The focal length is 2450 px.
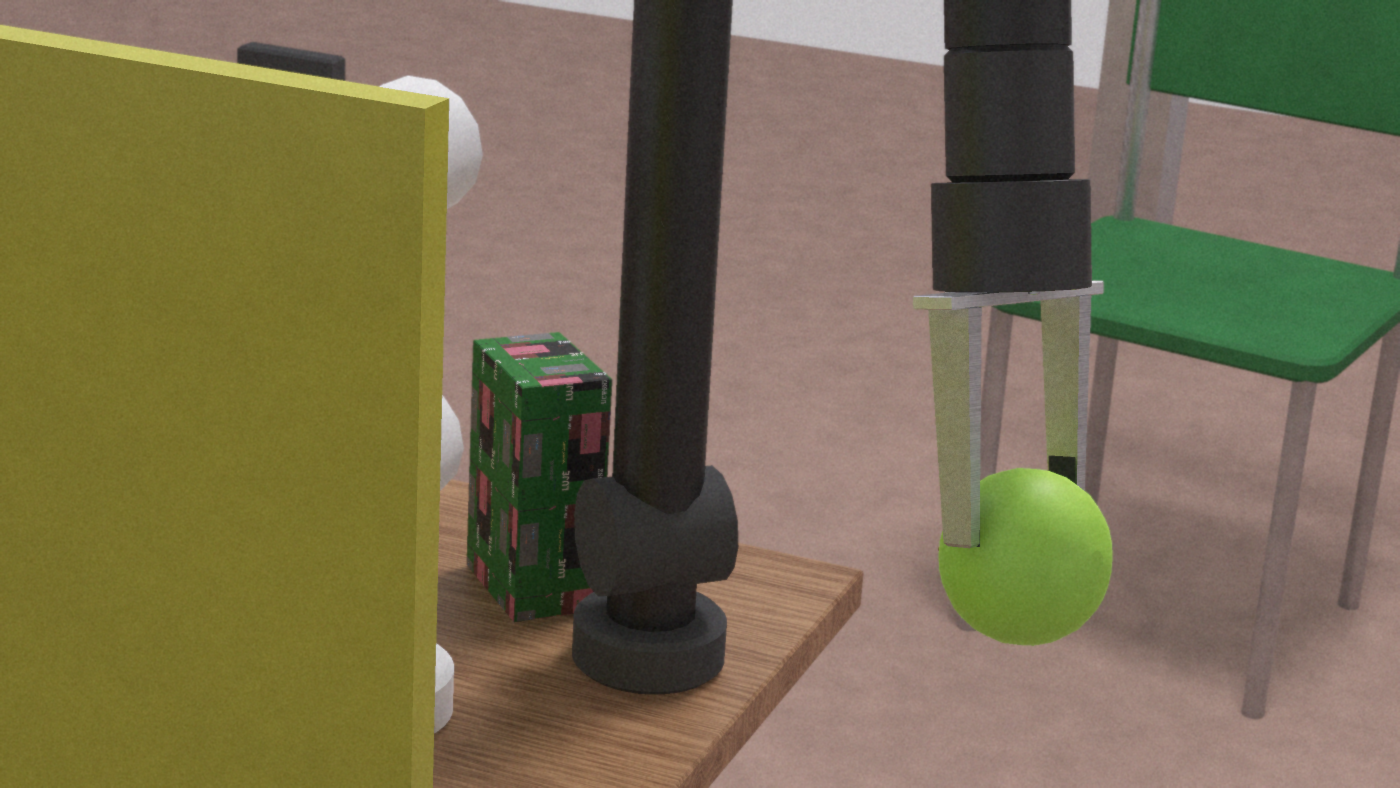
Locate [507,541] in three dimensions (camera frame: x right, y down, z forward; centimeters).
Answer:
(-12.5, 9.6, 158.6)

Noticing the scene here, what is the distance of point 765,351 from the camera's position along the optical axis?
13.329 feet

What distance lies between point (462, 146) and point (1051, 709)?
1757 mm

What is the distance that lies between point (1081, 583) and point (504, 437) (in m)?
0.571

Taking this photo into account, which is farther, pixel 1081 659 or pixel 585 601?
pixel 1081 659

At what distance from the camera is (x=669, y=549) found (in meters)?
1.484

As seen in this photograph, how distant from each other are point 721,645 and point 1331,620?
1.878 meters

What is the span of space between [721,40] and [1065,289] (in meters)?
0.385

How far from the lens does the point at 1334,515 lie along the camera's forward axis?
354.9 cm

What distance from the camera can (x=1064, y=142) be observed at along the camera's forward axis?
108.3cm

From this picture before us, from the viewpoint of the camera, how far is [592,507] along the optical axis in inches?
59.18

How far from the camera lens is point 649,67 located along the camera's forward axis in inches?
54.96

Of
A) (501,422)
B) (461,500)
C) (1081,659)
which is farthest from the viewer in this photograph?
(1081,659)

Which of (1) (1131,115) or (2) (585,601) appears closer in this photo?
(2) (585,601)

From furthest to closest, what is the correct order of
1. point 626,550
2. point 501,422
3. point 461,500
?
1. point 461,500
2. point 501,422
3. point 626,550

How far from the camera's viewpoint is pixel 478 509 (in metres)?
1.633

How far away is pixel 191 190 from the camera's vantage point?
3.241 ft

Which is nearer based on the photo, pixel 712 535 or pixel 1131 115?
pixel 712 535

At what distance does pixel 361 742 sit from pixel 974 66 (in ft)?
1.299

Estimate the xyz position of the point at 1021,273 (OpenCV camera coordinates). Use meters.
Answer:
(0.141, -0.053, 1.071)

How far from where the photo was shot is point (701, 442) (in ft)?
4.870

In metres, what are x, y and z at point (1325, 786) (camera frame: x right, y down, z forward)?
(0.714, 0.448, 2.796)

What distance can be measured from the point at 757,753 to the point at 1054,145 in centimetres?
178.9
